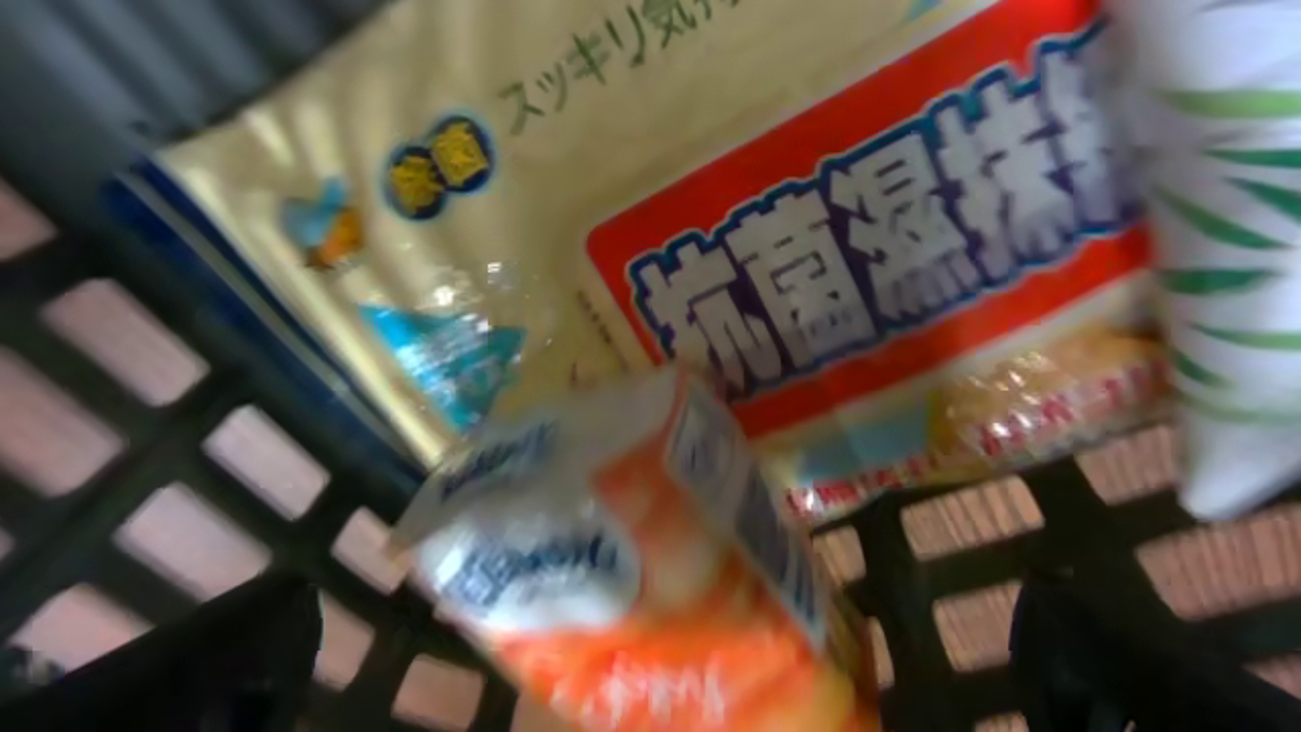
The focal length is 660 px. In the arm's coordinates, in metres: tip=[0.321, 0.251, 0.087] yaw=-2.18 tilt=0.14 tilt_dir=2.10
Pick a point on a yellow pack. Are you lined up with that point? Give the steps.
Yellow pack: pixel (816, 224)
Spot straight below the gripper: (645, 601)
Gap right in the picture ≈ 0.022 m
Gap up in the picture ≈ 0.046 m
Picture right, in the arm's axes = (cos(yaw), sin(yaw)) = (cos(-2.18), sin(-2.18)) = (-0.572, -0.820)
Picture up, in the arm's axes = (-sin(yaw), cos(yaw)) = (0.820, -0.572)
Move = gap right · picture right + gap up · picture up = 0.022 · (-0.572, -0.820) + 0.046 · (0.820, -0.572) = (0.025, -0.044) m
Target = tip + move = (0.321, 0.251) + (0.025, -0.044) = (0.346, 0.207) m
Distance to move = √(0.025² + (-0.044)²) = 0.051 m
Lined up (within 0.02 m)? 0.051 ≥ 0.02, so no
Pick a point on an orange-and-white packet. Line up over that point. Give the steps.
Orange-and-white packet: pixel (633, 570)
Spot straight below the gripper: (645, 601)
Gap right in the picture ≈ -0.002 m
Gap up in the picture ≈ 0.015 m
Picture right, in the arm's axes = (cos(yaw), sin(yaw)) = (cos(-2.18), sin(-2.18)) = (-0.572, -0.820)
Picture up, in the arm's axes = (-sin(yaw), cos(yaw)) = (0.820, -0.572)
Move = gap right · picture right + gap up · picture up = -0.002 · (-0.572, -0.820) + 0.015 · (0.820, -0.572) = (0.013, -0.007) m
Target = tip + move = (0.321, 0.251) + (0.013, -0.007) = (0.334, 0.244) m
Distance to move = √(0.013² + (-0.007)²) = 0.015 m
Lined up already (within 0.02 m)? 0.015 < 0.02, so yes
